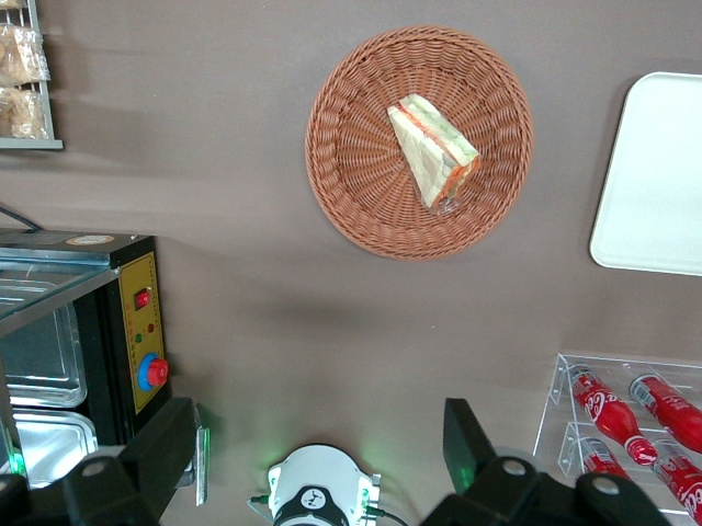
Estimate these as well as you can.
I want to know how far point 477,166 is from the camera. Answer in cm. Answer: Around 51.2cm.
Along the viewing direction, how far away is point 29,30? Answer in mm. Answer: It's 568mm away.
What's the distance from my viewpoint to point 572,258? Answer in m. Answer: Roughly 0.633m.
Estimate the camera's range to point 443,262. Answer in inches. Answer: Depth: 25.5in.
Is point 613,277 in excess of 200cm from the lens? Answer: no
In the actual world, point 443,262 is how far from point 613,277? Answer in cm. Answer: Around 25.6cm.
